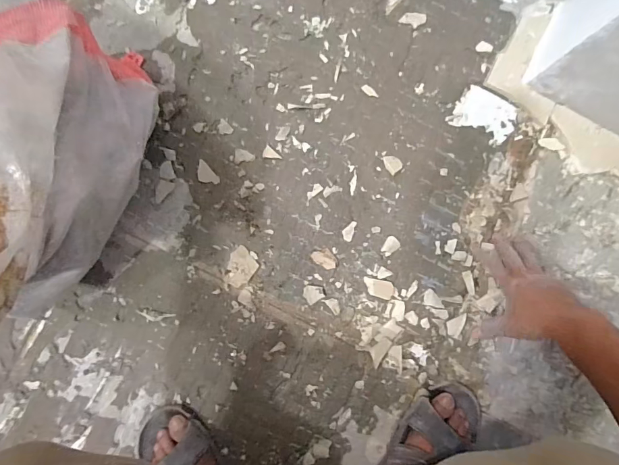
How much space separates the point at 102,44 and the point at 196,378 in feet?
1.793

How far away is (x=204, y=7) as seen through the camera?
0.639 metres

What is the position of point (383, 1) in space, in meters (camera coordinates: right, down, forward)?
(0.123, -0.381, 0.650)

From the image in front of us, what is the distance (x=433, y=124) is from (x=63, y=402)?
0.725 meters

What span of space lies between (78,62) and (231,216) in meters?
0.279

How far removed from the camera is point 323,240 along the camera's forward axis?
626 millimetres

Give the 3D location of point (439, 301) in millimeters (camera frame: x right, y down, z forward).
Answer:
(207, 109, 627)

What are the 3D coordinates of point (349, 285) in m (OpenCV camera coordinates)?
(0.063, 0.084, 0.624)

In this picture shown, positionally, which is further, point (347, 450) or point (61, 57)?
point (347, 450)

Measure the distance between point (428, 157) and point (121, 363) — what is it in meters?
0.582

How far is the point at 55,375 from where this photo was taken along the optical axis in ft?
1.958

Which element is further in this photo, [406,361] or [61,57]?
[406,361]

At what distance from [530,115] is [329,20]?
0.365 m

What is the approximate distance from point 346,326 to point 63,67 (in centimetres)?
48.8

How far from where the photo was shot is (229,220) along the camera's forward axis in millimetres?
622

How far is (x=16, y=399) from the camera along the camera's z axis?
59.2cm

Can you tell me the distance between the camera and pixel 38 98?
1.003 feet

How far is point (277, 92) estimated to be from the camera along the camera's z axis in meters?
0.637

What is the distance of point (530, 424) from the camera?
62.6 centimetres

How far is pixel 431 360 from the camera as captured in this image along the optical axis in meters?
0.624
